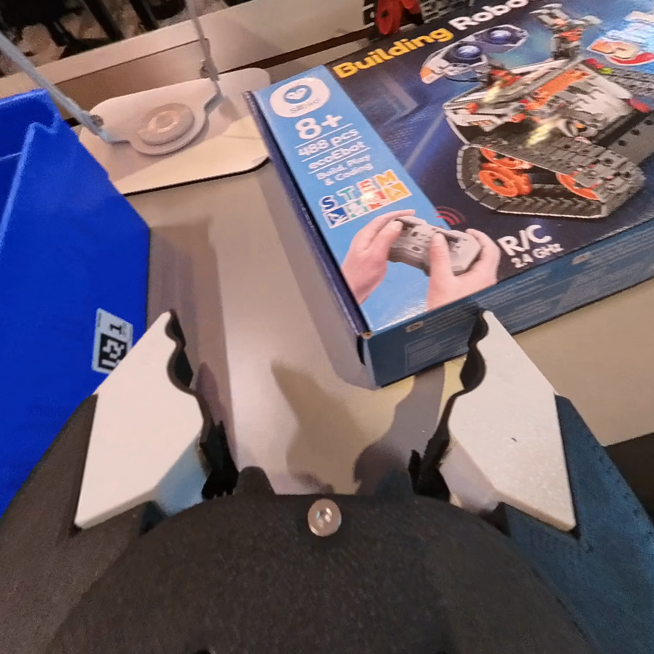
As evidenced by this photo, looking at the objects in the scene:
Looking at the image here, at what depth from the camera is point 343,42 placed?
1.060 feet

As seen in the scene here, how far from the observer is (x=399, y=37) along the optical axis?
212 mm

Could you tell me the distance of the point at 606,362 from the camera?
16.3 centimetres

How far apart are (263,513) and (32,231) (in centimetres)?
17.7

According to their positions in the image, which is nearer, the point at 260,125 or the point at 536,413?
the point at 536,413

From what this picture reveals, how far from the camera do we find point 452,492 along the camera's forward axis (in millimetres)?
69

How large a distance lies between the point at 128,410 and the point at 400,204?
15.0cm

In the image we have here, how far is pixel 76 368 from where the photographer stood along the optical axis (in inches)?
5.67

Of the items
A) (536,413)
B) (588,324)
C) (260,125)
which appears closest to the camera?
(536,413)

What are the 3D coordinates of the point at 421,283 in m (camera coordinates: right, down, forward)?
(0.045, -0.021, 0.131)

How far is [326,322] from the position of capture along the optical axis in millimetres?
197

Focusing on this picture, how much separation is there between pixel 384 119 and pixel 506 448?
199 millimetres

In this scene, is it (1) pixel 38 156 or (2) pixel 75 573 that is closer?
(2) pixel 75 573

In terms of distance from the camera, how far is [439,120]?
0.170 metres

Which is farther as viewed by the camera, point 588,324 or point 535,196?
point 588,324

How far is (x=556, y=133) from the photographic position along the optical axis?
15.3 centimetres

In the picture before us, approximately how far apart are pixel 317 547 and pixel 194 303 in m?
0.208

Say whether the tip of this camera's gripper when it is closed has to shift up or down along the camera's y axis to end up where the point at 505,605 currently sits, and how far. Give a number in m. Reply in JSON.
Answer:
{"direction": "down", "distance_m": 0.056}

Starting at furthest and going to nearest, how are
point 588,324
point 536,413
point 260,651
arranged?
point 588,324 > point 536,413 > point 260,651

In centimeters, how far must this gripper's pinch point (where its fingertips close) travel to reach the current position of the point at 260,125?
15.0

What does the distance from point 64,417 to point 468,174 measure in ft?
0.789

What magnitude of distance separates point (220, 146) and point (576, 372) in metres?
0.350

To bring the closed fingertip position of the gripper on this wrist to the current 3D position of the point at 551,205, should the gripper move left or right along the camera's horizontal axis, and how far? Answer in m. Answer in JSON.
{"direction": "right", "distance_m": 0.111}

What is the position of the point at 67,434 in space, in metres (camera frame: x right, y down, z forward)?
(-0.064, 0.026, 0.068)

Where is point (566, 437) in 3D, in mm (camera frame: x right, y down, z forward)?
(58, 27, 67)

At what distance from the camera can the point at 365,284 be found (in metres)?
0.135

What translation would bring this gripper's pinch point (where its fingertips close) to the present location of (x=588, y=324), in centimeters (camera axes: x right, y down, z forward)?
(16.4, 1.4, 2.1)
